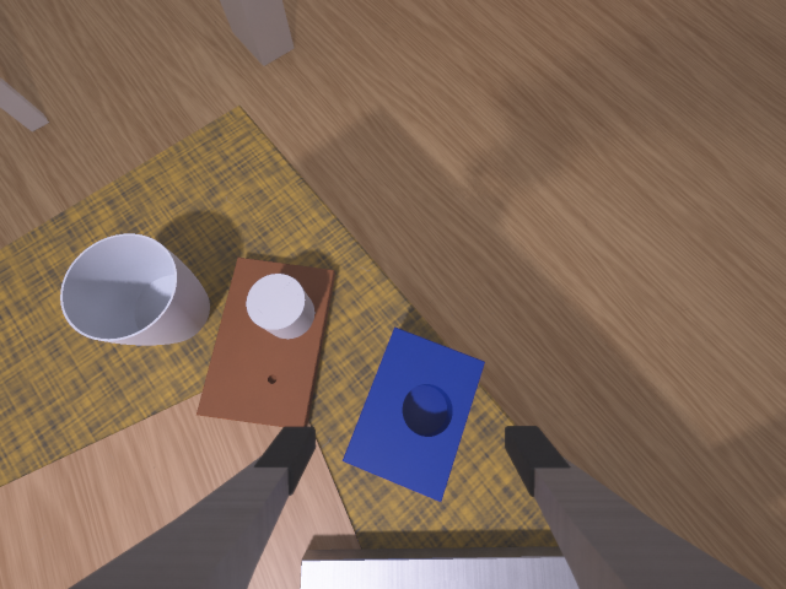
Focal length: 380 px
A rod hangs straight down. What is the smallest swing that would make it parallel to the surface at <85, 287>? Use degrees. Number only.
3
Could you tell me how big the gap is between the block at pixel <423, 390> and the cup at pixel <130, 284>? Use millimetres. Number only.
108
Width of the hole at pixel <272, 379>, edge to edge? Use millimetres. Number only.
5
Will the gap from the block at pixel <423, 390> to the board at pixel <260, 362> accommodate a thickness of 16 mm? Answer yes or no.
yes
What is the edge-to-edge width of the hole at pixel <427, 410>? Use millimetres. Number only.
22
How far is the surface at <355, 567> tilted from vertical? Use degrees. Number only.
90
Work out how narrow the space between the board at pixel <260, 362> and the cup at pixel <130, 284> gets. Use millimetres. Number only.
11
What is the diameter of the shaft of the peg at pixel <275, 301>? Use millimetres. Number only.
31
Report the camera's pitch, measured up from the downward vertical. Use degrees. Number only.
16
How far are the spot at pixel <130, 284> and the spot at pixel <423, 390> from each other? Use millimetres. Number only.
186
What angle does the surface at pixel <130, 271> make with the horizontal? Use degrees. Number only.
82
